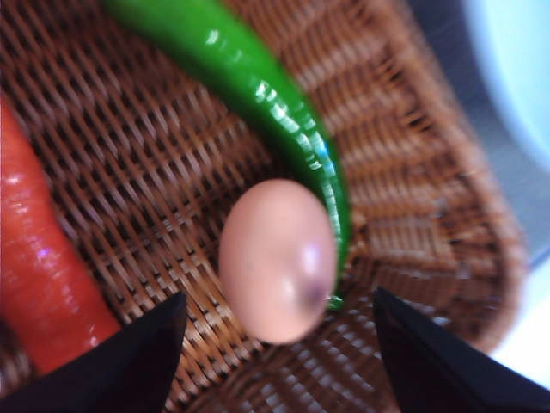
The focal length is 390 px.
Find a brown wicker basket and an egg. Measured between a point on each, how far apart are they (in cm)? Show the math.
Brown wicker basket: pixel (148, 159), depth ≈ 15.7 cm
Egg: pixel (278, 243), depth ≈ 13.0 cm
Offset across the image ≈ 6.1 cm
Depth offset = 15.7 - 13.0 = 2.7 cm
Distance = √(offset across the image² + depth offset²) = √(6.1² + 2.7²) = 6.7 cm
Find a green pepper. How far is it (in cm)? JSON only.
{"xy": [212, 46], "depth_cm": 13.7}
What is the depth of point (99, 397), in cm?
7.4
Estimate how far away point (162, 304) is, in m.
0.113
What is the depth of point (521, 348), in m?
0.236
